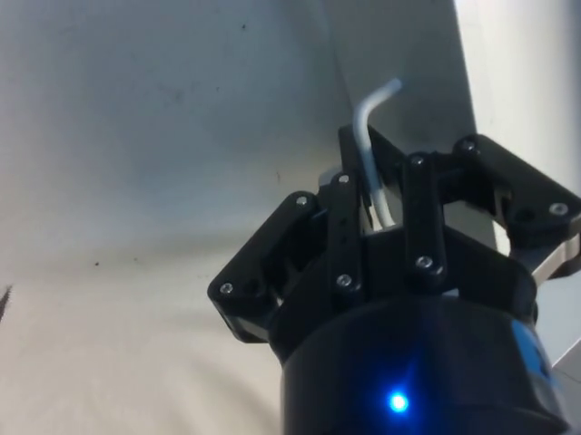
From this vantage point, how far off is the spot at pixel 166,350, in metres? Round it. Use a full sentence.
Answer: The range from the camera to the spot at pixel 166,350 is 0.54 metres.
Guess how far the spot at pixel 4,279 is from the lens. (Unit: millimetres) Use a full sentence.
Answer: In camera coordinates, the spot at pixel 4,279 has a depth of 452 millimetres.
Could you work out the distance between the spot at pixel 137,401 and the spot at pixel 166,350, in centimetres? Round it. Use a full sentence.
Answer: Taking depth into account, the spot at pixel 137,401 and the spot at pixel 166,350 are 6 centimetres apart.
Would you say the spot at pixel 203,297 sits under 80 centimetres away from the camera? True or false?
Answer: true
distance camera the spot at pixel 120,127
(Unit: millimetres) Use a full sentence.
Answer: The camera sees the spot at pixel 120,127 at a depth of 467 millimetres.
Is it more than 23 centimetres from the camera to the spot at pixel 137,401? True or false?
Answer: true
